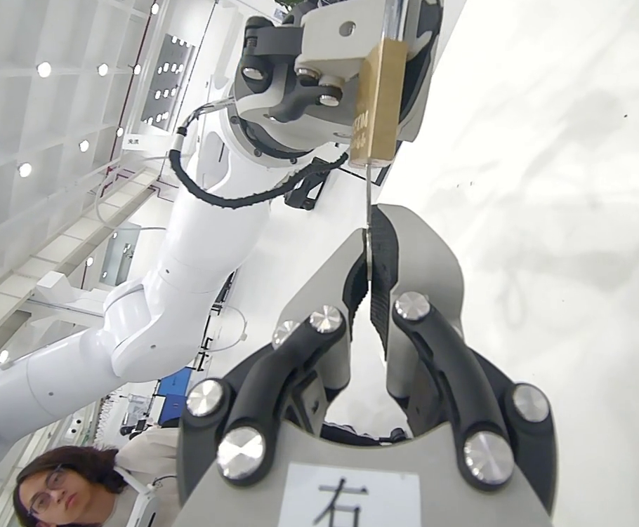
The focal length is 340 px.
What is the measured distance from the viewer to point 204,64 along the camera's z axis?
17.739 feet

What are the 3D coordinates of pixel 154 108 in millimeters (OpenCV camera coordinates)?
(-2780, -2624, 5572)

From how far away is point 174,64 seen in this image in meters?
5.365

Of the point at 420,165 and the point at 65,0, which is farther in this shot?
the point at 65,0

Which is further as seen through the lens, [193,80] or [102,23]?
[193,80]

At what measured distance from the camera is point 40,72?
376.4 centimetres

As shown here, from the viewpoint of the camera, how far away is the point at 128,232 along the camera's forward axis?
18.679 feet

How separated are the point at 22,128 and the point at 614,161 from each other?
17.892 feet

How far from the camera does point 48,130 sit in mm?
4327

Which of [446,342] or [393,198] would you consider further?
[393,198]

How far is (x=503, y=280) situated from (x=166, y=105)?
21.449ft

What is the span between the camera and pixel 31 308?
427.6 cm

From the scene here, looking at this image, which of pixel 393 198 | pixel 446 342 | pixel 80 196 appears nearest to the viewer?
pixel 446 342

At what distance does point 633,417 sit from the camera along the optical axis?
6.76 inches

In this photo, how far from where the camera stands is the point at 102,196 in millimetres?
5629

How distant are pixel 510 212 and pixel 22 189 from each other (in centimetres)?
567.8

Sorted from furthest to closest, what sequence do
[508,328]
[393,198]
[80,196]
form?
1. [80,196]
2. [393,198]
3. [508,328]

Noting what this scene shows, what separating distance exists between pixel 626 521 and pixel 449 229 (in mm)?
275

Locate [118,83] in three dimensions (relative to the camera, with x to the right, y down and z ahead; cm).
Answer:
(-324.7, -290.1, 526.0)

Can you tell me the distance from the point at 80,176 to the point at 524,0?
6499 mm

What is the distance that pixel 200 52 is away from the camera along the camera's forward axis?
5328 mm

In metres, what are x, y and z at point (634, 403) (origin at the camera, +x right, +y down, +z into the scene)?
(0.178, 0.081, 0.172)

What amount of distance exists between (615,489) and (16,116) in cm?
538.9
